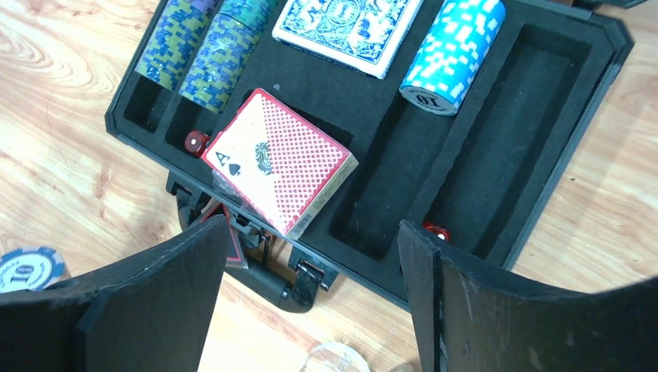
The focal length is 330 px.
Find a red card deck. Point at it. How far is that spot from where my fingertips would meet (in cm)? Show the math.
Where the fingertips would meet: pixel (312, 224), depth ≈ 14.9 cm
Red card deck: pixel (282, 163), depth ≈ 21.5 cm
Forward = object depth − fingertip depth = 21.5 − 14.9 = 6.6 cm
Right of the fingertips ≈ -2.2 cm
Down from the fingertips ≈ -3.1 cm
Distance = √(forward² + right² + down²) = √(6.6² + (-2.2)² + (-3.1)²) = 7.6 cm
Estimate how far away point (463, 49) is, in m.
0.194
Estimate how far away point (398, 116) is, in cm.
23.4
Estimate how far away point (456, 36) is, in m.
0.194
